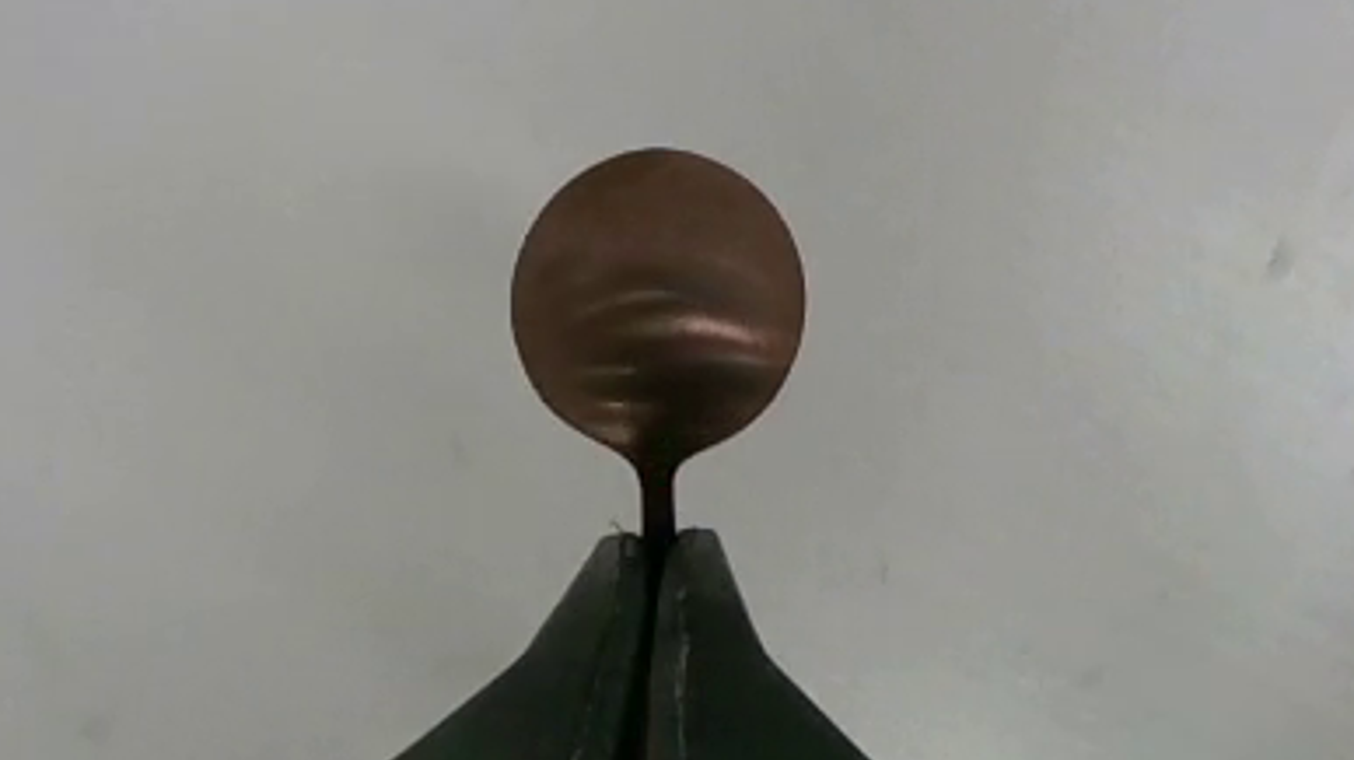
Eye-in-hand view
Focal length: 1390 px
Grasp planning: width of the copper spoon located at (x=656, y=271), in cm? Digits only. 2.7
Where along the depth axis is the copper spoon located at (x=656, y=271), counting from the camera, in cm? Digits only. 12.5
